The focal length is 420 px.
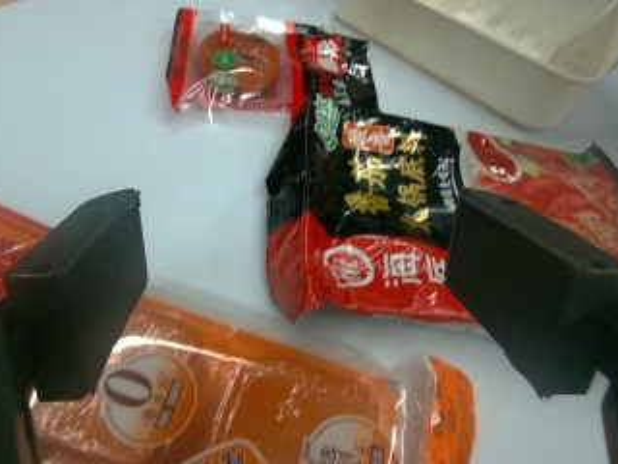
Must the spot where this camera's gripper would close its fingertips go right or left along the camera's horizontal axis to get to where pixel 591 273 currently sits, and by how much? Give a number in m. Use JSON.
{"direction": "right", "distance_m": 0.052}

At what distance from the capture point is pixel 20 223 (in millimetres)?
195

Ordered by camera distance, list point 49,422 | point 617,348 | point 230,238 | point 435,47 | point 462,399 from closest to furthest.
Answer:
point 617,348 < point 49,422 < point 462,399 < point 230,238 < point 435,47

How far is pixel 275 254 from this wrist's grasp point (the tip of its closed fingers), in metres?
0.107

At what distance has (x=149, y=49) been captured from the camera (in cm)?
31.5

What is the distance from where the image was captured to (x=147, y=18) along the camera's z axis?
338 mm

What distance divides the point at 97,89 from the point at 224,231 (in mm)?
147

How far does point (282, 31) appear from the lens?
33.2cm

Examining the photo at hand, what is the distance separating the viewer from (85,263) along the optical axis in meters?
0.073

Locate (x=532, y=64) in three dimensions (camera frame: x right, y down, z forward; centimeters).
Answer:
(14.9, -11.2, 29.5)

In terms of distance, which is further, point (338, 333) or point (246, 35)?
point (246, 35)

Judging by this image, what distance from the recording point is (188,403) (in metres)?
0.157

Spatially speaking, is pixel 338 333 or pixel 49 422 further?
pixel 338 333

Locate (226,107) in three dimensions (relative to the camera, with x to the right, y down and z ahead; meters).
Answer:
(-0.056, -0.085, 0.281)

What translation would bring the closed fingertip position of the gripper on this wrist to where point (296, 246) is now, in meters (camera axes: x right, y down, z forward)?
(-0.002, 0.011, 0.092)

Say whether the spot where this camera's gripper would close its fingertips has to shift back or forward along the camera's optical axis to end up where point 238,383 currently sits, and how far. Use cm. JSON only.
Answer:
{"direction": "forward", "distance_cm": 5.9}

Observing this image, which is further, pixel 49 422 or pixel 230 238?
pixel 230 238

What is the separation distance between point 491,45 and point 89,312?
1.048 feet

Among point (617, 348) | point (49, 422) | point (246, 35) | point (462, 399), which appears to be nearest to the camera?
point (617, 348)

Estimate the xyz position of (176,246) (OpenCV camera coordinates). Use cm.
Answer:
(-7.1, 0.8, 21.9)

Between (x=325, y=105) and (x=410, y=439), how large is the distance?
7.41 inches

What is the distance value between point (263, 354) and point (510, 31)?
38.8 cm

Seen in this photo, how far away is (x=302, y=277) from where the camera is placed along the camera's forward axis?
0.187m

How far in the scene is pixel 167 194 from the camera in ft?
0.780

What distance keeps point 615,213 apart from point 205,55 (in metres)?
0.270

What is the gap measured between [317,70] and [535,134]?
6.88 inches

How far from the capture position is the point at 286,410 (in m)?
0.163
